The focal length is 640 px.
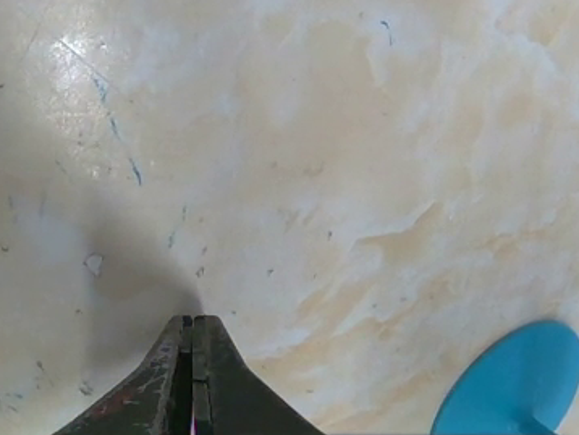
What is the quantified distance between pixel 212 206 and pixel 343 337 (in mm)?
62

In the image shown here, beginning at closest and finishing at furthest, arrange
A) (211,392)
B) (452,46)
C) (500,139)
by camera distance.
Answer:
(211,392)
(452,46)
(500,139)

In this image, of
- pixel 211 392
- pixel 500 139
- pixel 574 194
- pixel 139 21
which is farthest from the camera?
pixel 574 194

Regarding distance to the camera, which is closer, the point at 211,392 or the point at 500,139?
the point at 211,392

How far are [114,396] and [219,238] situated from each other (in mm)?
58

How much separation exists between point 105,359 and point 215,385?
0.173 ft

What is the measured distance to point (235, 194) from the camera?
143mm

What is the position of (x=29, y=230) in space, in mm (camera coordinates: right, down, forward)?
(-51, 3, 120)

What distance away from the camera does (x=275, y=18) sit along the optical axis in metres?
0.13

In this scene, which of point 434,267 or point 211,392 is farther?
point 434,267

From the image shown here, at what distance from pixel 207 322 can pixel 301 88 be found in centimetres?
5.5

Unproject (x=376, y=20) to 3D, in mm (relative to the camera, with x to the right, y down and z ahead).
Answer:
(19, -44, 145)

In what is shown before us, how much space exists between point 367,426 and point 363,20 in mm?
124

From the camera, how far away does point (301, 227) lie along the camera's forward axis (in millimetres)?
156

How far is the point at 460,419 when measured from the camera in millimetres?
224

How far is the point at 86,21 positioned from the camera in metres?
0.11

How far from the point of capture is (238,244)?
14.8 centimetres

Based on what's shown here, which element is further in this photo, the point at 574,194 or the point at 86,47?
the point at 574,194

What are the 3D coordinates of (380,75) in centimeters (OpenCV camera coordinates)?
(2.1, -3.3, 15.2)

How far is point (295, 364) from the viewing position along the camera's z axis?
173 mm

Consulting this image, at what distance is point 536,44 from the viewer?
0.18m

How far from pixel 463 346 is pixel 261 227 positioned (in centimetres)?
9.6

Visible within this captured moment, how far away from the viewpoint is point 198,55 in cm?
12.6
